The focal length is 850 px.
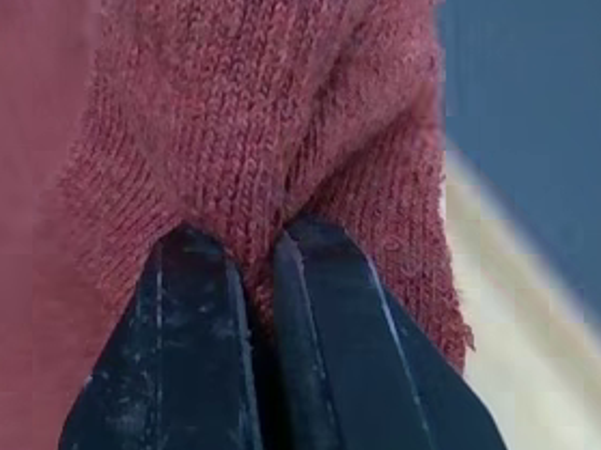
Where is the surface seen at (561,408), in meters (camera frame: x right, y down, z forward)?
(0.066, 0.047, 0.233)

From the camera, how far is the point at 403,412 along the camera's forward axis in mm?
66

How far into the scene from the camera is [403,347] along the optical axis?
0.07 meters

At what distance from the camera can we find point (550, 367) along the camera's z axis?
234 millimetres

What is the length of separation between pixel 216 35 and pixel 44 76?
0.13 m

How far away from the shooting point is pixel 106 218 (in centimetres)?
11.2

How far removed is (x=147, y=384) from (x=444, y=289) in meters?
0.06

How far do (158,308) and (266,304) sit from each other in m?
0.02

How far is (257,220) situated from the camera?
9.2 cm

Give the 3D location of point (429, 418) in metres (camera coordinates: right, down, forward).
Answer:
(0.010, 0.015, 0.068)

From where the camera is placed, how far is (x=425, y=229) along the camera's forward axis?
0.11 metres

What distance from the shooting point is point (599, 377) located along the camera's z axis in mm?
236

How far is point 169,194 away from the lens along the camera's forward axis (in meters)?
0.10

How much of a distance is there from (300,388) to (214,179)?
0.097 feet

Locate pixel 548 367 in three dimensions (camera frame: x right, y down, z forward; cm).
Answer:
(6.3, 3.6, 23.4)

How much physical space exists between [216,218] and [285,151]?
0.034ft

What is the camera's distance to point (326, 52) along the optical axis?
0.09m

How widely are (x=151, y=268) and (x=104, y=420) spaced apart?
2.0cm
